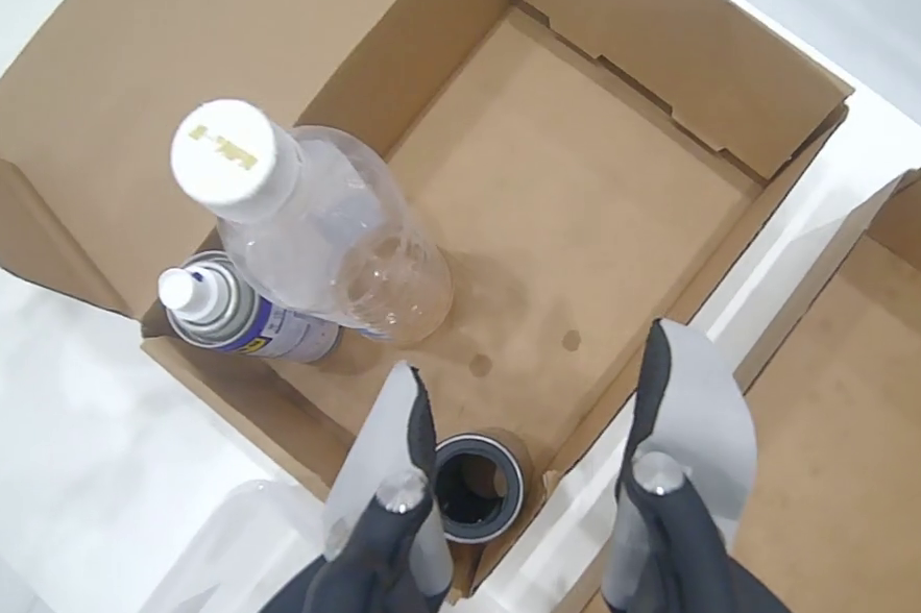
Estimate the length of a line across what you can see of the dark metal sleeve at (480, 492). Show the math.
Physical span ≈ 5.1 cm
Opposite edges: (480, 434), (480, 545)
Apparent span = 545 - 434 = 111 px
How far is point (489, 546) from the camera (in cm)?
25.5
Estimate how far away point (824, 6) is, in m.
1.124
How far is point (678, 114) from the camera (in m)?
0.296
